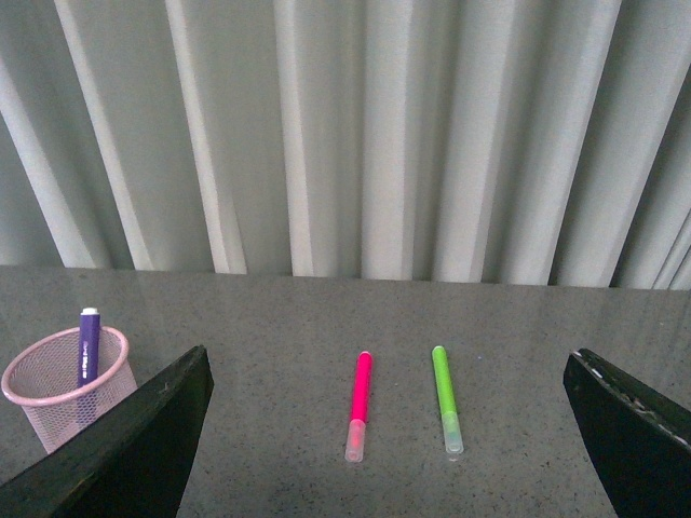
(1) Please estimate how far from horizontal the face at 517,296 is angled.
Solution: 0°
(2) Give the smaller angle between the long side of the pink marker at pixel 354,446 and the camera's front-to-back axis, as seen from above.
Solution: 7°
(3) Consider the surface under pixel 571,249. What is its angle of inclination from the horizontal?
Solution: 88°
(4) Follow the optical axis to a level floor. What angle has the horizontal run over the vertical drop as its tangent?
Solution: 62°
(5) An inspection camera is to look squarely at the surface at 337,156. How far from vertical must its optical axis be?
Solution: 88°
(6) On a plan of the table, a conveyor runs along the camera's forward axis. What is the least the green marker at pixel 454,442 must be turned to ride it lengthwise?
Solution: 4°
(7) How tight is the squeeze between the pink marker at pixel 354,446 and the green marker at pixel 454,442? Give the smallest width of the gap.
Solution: 7 cm
